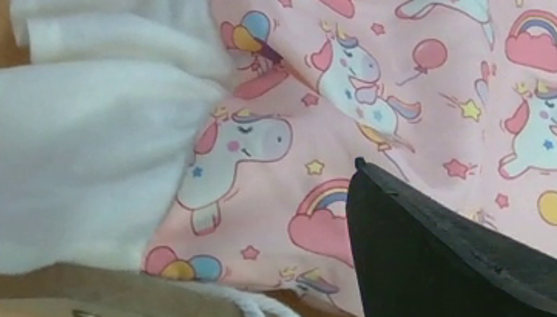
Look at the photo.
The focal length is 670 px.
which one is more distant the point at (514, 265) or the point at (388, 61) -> the point at (388, 61)
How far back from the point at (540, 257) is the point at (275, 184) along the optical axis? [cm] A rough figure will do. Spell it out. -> fourteen centimetres
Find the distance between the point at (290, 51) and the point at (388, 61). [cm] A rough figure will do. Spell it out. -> five centimetres
